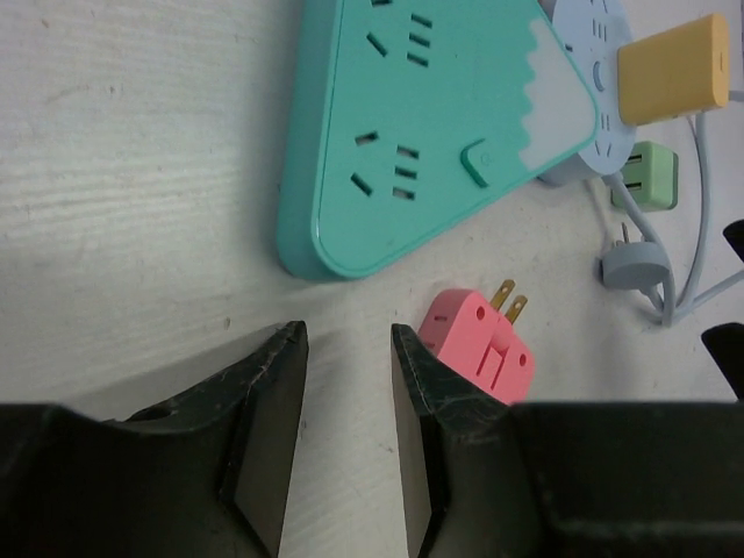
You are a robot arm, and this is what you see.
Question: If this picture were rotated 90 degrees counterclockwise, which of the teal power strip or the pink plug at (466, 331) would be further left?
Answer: the teal power strip

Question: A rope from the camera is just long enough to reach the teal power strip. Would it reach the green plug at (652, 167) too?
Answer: no

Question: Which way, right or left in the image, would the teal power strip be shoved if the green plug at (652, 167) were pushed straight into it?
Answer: left

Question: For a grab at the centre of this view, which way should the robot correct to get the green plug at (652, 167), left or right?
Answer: right

